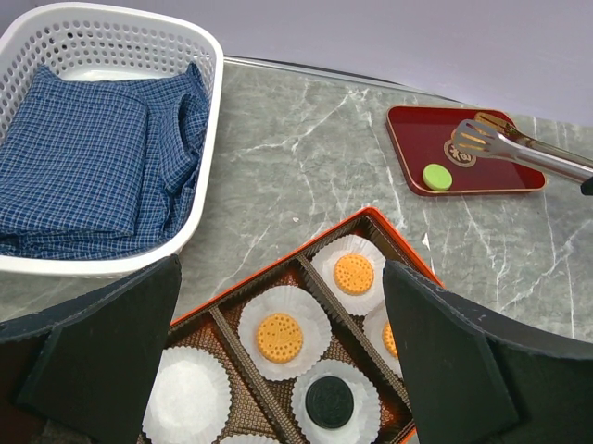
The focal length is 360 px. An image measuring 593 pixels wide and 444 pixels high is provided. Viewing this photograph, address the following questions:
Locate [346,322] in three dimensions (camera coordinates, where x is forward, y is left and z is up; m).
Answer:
(0.358, -0.051, -0.097)

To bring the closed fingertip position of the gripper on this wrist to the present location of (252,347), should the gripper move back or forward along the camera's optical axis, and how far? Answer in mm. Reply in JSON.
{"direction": "forward", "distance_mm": 209}

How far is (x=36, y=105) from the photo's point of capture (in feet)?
1.339

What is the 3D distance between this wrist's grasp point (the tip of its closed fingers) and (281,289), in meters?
0.247

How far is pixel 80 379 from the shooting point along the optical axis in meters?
0.082

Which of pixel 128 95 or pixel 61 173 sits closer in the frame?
pixel 61 173

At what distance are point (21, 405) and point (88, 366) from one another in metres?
0.020

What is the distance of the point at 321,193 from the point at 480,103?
399 millimetres

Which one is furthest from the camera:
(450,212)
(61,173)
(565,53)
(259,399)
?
(565,53)

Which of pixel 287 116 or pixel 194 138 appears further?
pixel 287 116

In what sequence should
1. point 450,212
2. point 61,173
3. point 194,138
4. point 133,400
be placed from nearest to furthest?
point 133,400 < point 61,173 < point 194,138 < point 450,212

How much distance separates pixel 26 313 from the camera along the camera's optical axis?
349 millimetres

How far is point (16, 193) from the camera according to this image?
0.340 m

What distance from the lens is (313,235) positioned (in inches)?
17.78

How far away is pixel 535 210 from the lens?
54.8cm

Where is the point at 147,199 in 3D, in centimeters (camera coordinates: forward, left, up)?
(39.9, 16.3, 2.8)

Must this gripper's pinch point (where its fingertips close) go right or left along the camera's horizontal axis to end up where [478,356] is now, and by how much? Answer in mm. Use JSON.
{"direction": "right", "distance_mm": 42}

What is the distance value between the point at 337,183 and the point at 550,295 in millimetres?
321

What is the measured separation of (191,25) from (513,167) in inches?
20.80

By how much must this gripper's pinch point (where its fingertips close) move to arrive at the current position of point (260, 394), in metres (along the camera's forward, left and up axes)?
(0.167, 0.024, -0.132)

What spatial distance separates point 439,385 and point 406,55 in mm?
614

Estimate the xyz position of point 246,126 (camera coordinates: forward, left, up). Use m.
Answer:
(0.517, 0.069, 0.140)

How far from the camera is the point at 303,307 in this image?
0.391 m

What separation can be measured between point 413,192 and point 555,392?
0.488 meters

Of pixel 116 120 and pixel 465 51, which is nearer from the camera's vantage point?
pixel 116 120

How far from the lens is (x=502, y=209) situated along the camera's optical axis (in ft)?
1.758

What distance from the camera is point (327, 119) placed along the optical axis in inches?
21.85
